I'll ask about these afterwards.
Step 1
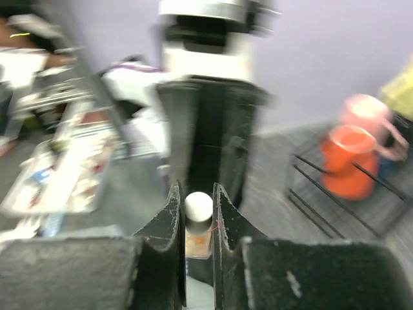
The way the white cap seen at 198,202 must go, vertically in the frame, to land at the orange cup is up.
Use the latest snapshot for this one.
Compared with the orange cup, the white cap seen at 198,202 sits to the left in the photo.
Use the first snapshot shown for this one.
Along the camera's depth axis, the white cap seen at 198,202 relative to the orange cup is closer.
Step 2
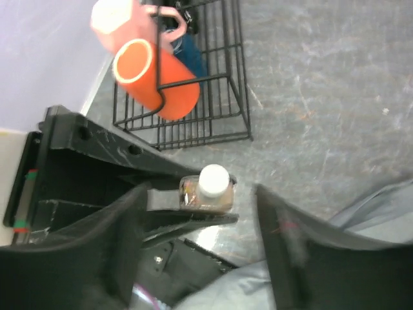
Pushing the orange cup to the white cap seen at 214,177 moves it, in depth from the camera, closer
